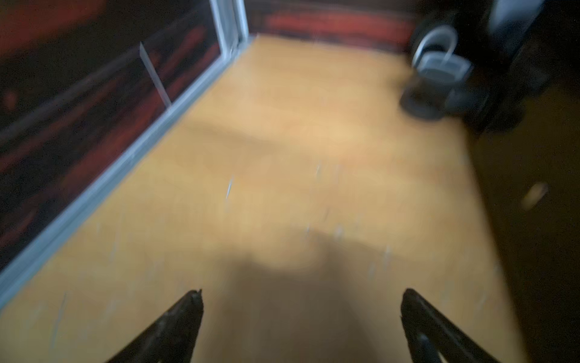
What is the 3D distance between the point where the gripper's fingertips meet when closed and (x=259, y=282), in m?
0.051

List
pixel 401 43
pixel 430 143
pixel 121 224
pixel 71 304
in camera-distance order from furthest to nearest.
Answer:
1. pixel 401 43
2. pixel 430 143
3. pixel 121 224
4. pixel 71 304

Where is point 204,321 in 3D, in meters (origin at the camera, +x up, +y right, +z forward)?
(-0.081, -0.054, 0.125)

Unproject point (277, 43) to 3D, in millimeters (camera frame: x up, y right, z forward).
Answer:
(238, -26, 376)

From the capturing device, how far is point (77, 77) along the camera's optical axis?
203 mm

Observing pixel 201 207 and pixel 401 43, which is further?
pixel 401 43

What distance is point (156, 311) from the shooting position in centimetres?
13.0

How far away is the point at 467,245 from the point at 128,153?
332 millimetres

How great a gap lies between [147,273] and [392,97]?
1.027 ft

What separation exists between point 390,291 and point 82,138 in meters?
0.322

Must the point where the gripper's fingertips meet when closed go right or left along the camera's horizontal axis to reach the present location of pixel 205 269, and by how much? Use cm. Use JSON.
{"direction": "left", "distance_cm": 6.2}

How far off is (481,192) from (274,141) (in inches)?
7.92

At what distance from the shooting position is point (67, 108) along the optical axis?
20.2 cm

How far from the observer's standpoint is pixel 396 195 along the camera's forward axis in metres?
0.181

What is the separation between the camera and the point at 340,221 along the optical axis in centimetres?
16.6

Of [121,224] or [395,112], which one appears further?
[395,112]

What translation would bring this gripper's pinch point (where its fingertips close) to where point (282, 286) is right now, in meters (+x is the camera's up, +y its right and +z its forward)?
(-0.017, -0.006, 0.042)

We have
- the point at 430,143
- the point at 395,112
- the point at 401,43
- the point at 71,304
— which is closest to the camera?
the point at 71,304

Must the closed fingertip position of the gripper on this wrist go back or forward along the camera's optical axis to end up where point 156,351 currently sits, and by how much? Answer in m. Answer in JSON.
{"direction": "back", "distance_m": 0.025}

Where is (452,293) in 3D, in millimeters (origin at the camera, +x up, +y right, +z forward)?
(-71, 109, 137)

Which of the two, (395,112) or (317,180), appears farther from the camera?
(395,112)

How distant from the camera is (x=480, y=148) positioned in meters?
0.212

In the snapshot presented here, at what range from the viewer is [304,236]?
0.519 ft

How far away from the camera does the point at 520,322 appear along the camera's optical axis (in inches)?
5.00

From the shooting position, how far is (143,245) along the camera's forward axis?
0.159 m

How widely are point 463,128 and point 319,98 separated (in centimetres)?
16.9

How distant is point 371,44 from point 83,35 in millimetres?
391
